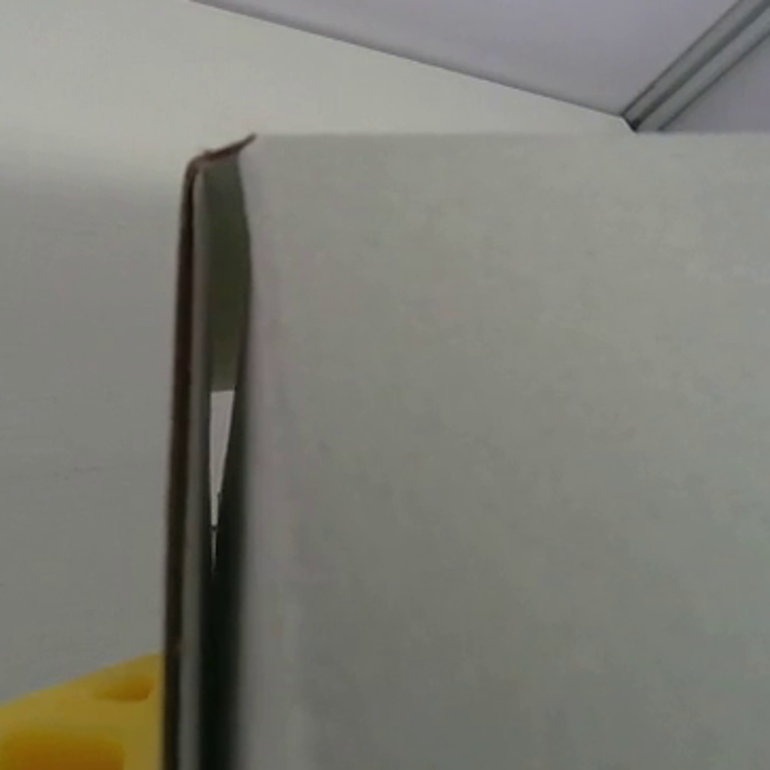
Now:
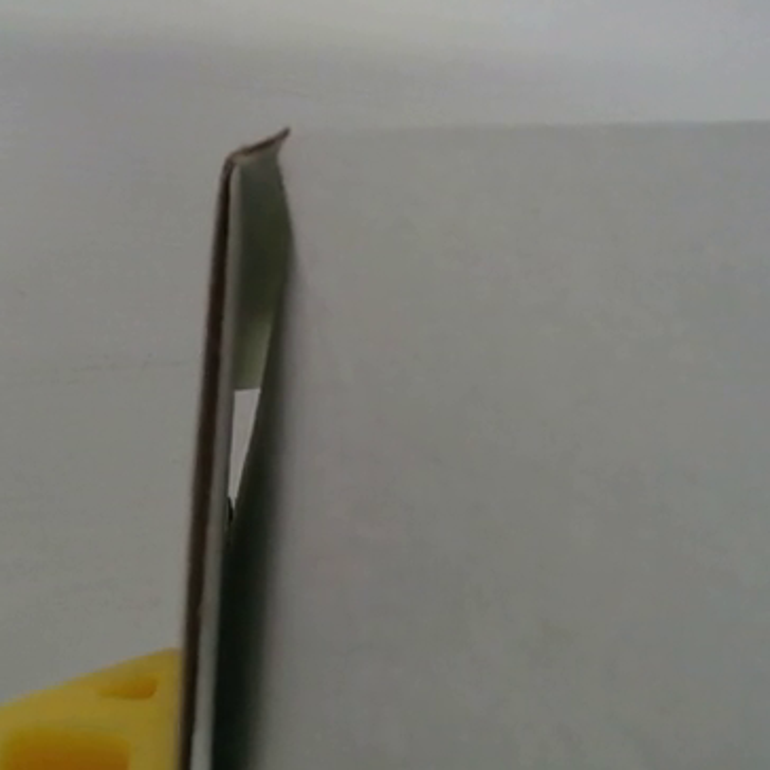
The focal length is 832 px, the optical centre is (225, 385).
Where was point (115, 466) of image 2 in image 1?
out of view
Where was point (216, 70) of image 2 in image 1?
[0, 211]
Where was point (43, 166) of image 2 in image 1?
out of view
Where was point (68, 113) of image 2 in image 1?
out of view
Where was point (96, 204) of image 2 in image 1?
out of view
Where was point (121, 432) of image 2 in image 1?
out of view
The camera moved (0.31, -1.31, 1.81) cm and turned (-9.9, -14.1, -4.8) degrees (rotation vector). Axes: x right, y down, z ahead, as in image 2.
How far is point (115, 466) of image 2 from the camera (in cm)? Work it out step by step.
In image 1: out of view, so can't triangulate
Depth ≈ 22.3 cm
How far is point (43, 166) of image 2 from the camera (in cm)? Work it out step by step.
In image 1: out of view, so can't triangulate
Depth ≈ 25.0 cm
